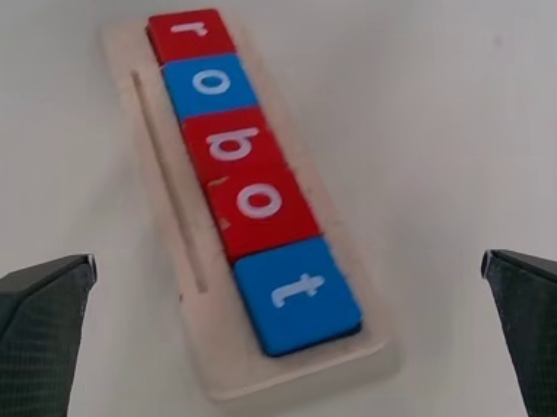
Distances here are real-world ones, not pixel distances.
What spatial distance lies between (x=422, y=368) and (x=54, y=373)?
0.104 metres

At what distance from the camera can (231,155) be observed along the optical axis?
179 mm

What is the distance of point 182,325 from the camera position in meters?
0.161

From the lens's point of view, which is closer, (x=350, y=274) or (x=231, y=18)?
(x=350, y=274)

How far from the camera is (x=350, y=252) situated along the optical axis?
0.584 feet

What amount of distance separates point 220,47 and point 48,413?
0.158 m

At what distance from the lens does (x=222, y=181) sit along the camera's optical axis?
172 millimetres

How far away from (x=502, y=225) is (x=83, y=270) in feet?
0.463

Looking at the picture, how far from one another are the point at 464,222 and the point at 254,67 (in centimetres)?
10.1

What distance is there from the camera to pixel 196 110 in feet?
0.623

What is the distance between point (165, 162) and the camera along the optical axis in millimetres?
187

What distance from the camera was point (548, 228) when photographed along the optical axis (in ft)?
0.628

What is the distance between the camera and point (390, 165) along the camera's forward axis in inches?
7.98

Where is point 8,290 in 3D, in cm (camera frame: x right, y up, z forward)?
(-3.6, -1.1, 7.5)

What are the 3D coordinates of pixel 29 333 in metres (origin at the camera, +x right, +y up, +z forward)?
(-0.033, -0.016, 0.074)

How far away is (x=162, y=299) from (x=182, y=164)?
0.045 meters

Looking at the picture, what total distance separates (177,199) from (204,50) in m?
0.062

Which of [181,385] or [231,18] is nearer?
[181,385]

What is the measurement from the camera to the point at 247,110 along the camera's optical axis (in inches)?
7.57

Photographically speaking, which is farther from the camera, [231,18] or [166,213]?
[231,18]

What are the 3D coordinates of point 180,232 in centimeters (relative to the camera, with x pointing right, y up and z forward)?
(-2.9, -0.7, 17.2)
